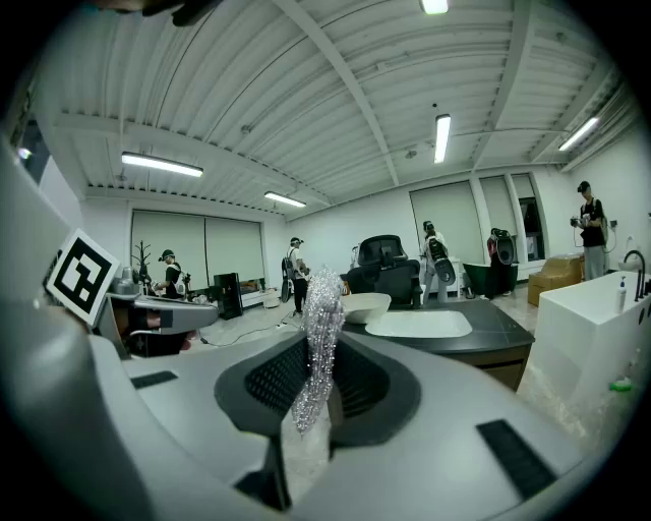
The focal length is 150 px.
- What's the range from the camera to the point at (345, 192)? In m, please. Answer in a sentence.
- The point at (345, 192) appears at a camera distance of 4.07 meters.
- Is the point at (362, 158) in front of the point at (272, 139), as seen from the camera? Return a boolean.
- False
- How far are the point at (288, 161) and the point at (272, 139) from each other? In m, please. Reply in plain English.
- Straight-line distance, the point at (288, 161) to the point at (272, 139): 0.59 meters.
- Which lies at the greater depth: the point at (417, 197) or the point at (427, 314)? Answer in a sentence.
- Of the point at (417, 197) and the point at (427, 314), the more remote from the camera is the point at (417, 197).
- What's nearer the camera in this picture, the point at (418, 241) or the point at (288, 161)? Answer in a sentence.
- Between the point at (418, 241) and the point at (288, 161), the lens is nearest to the point at (288, 161).
